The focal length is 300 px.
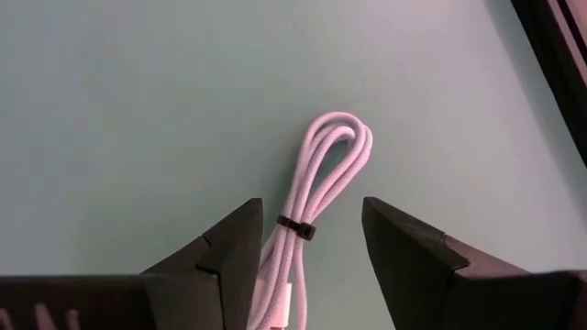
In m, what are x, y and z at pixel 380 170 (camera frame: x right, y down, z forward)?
(0.045, 0.004, 0.151)

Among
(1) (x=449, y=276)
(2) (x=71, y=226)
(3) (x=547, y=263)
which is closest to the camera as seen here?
(1) (x=449, y=276)

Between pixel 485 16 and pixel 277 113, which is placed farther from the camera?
pixel 485 16

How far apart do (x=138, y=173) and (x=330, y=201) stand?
83 mm

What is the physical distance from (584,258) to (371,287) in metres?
0.135

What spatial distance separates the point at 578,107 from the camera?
17.2 cm

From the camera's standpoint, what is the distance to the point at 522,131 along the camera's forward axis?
0.172 m

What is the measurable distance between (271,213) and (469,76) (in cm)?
13.6

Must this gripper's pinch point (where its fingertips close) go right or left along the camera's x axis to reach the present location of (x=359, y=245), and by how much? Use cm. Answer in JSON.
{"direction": "right", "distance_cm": 2.3}

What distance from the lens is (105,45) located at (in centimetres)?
12.8

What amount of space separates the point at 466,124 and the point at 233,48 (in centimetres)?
13.2

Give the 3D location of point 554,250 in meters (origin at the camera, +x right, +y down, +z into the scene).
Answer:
(0.150, 0.051, 0.168)

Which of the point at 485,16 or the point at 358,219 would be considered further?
the point at 485,16

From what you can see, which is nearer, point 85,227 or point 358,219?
point 85,227

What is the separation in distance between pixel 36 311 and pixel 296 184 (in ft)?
0.329

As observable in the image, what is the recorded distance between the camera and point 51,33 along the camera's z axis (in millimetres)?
124

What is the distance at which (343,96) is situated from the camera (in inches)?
5.92

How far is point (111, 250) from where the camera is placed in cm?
12.0

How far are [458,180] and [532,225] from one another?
0.054 meters

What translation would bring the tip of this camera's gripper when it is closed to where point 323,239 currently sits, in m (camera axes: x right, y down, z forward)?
(0.004, 0.018, 0.031)

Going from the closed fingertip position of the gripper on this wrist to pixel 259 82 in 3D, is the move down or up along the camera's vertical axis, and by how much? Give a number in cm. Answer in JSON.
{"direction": "up", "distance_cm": 5.6}

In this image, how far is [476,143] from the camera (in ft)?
0.539

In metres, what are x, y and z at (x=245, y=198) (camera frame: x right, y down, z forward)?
(-0.021, 0.016, 0.135)

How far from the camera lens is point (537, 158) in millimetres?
172

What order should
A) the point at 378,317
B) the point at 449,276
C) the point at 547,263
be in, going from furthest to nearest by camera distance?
1. the point at 547,263
2. the point at 378,317
3. the point at 449,276

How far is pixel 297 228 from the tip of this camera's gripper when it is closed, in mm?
19

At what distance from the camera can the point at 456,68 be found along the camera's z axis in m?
0.167
